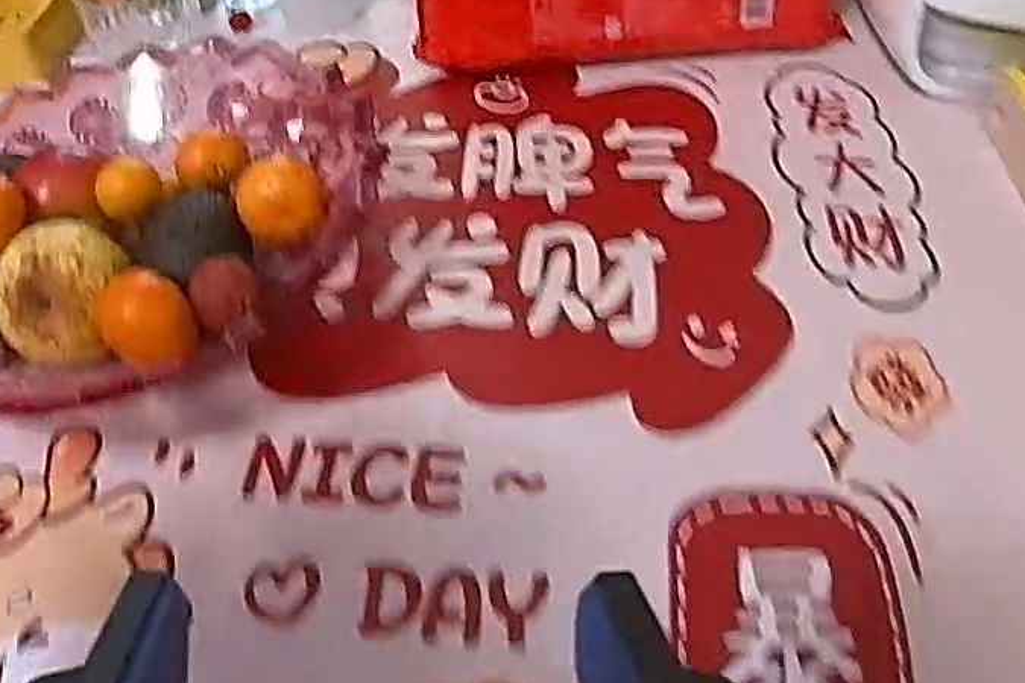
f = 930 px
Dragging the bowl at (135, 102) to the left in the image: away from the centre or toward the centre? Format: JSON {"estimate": "away from the centre"}
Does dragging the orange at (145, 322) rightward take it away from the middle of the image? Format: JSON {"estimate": "no"}
